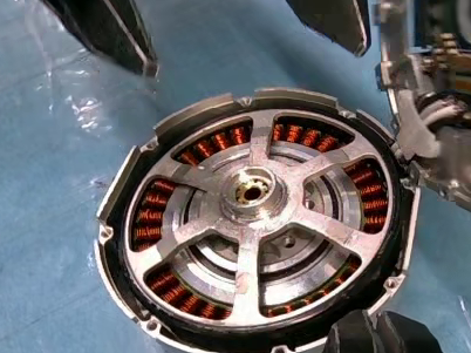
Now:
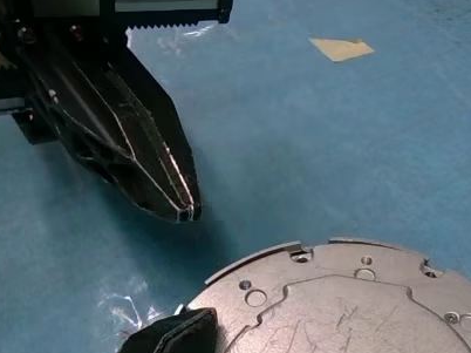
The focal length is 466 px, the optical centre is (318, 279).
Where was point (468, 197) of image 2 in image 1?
hidden
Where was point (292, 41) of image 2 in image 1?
out of view
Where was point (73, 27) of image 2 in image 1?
out of view
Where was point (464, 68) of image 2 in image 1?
out of view
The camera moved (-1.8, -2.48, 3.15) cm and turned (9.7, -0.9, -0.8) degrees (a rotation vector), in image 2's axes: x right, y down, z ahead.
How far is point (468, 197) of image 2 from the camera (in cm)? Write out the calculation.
In image 1: hidden, so can't triangulate
Depth ≈ 19.8 cm
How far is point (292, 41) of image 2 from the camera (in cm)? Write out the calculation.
In image 1: out of view, so can't triangulate
Depth ≈ 27.6 cm
